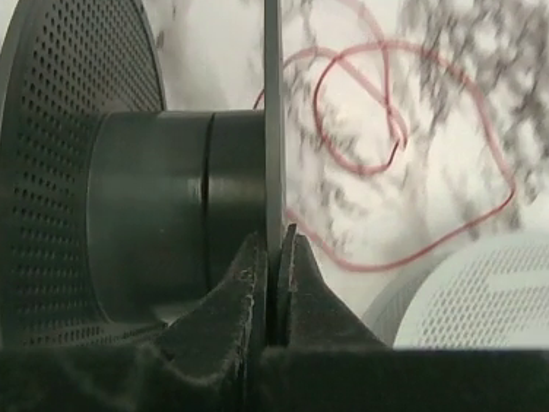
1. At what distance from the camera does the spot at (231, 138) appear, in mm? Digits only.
204
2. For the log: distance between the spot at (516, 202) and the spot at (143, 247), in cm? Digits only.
31.4
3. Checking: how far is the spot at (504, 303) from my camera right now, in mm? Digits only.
317
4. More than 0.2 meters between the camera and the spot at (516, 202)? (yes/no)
yes
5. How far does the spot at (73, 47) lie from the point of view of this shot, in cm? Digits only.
17.9
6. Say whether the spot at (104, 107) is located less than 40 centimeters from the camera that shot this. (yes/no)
yes
